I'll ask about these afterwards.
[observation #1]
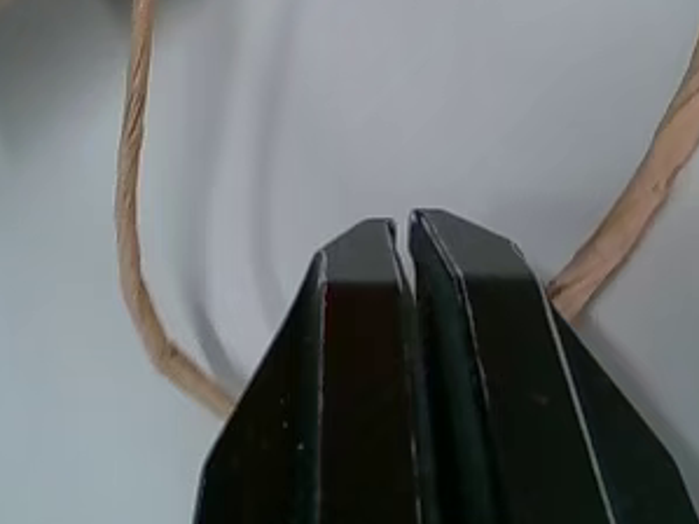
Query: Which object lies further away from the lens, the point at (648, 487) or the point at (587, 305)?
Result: The point at (587, 305).
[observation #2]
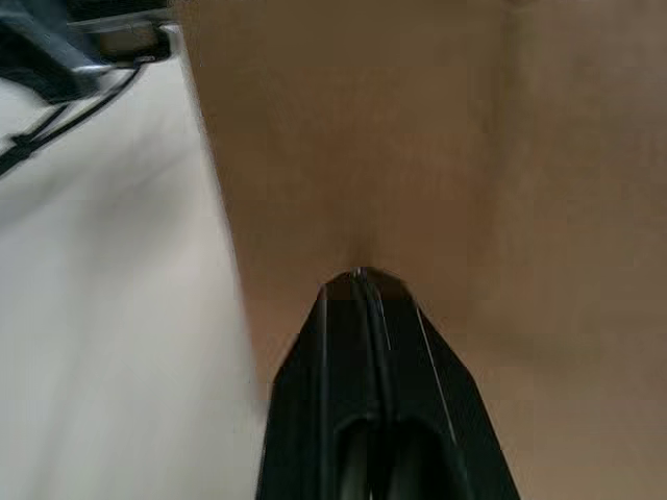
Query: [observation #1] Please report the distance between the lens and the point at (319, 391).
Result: 6.7 cm.
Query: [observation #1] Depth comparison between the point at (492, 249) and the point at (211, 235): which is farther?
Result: The point at (211, 235).
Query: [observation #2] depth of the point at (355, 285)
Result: 7.8 cm.
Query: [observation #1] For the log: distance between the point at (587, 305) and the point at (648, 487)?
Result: 3.7 cm.
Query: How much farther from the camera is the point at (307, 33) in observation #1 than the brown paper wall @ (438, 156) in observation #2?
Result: 5.8 cm.
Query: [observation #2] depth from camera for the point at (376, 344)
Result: 6.6 cm.
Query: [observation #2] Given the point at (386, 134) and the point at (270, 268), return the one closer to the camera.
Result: The point at (386, 134).
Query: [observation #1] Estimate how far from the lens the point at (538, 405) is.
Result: 6.7 cm.
